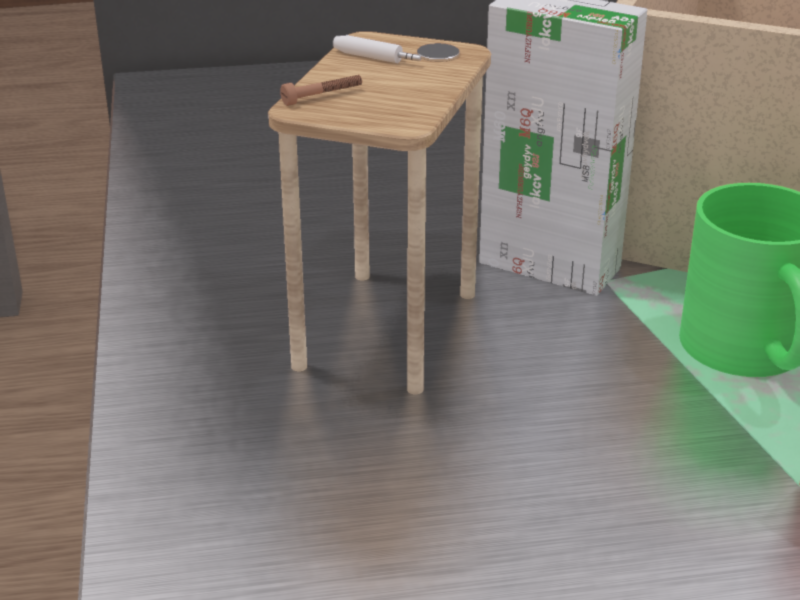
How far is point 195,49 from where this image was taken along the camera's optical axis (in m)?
1.163

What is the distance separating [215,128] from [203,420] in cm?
39.2

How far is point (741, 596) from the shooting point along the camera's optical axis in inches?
23.81

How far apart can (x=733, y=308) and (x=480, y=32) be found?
0.542 metres

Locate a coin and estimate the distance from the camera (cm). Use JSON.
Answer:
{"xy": [438, 52], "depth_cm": 74.0}

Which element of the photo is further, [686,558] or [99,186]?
[99,186]

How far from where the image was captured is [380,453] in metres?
0.695

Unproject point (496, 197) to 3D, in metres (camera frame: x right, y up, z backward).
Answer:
(0.062, 0.066, -0.834)

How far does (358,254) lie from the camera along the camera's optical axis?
838mm

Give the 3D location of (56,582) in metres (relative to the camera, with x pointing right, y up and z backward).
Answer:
(-0.503, -0.414, -1.894)

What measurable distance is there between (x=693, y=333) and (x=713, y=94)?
148mm

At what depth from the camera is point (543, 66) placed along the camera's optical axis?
2.533 ft

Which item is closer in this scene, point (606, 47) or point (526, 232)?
point (606, 47)

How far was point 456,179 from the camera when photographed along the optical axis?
38.28 inches

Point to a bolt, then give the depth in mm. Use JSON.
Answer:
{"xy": [316, 88], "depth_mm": 682}

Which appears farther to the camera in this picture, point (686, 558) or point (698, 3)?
point (698, 3)

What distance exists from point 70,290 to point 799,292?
2085 mm

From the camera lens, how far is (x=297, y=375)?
756 mm

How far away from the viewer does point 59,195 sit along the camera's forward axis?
2937 mm
